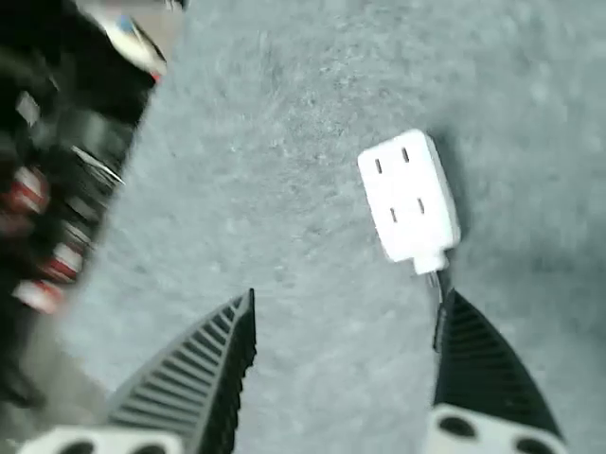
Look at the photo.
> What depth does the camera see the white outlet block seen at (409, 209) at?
17.7 cm.
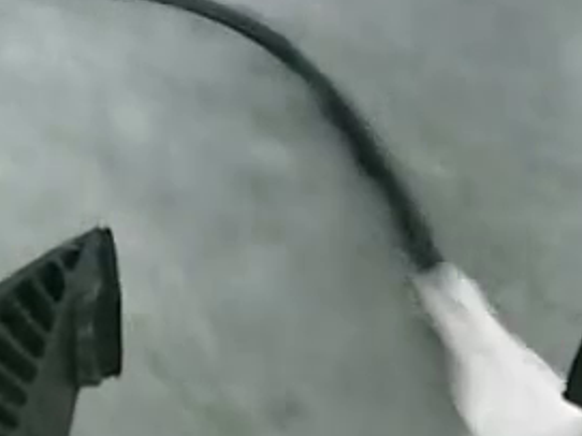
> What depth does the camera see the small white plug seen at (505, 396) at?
20.9 cm.
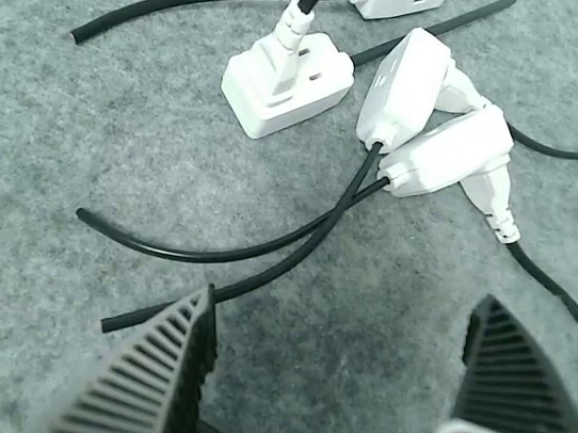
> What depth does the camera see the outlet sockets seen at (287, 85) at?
17.9 cm.
